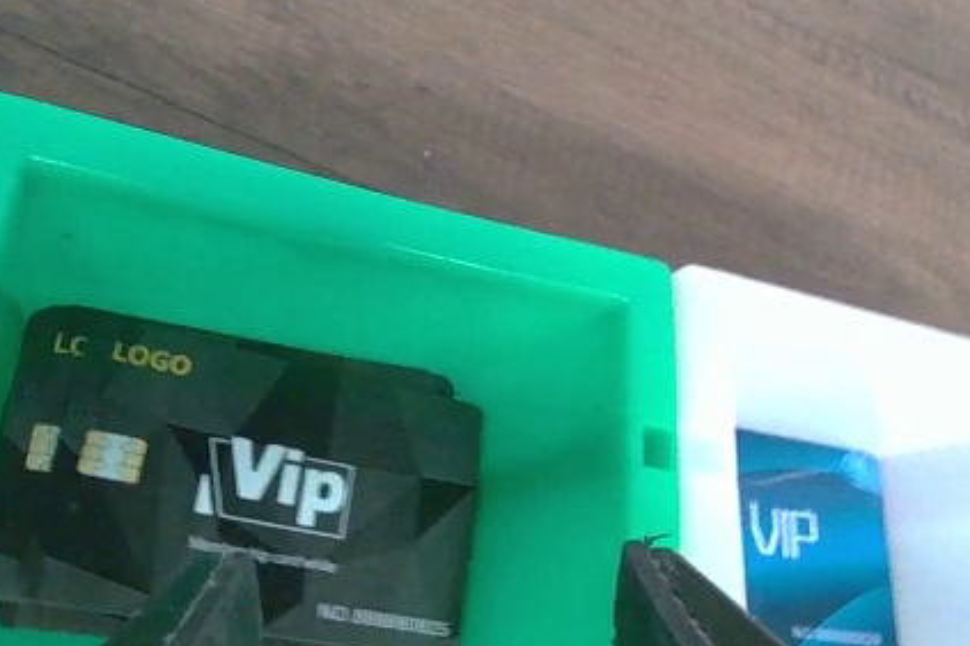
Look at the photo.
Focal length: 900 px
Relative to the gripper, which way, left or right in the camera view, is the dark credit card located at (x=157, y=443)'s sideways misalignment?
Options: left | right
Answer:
left
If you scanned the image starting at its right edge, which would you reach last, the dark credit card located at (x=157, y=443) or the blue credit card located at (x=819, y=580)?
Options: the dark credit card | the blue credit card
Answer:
the dark credit card
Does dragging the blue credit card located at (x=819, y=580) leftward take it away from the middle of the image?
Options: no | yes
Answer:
no
